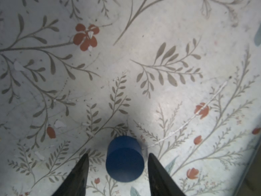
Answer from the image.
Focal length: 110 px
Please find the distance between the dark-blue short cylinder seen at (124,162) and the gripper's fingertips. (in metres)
Approx. 0.012 metres

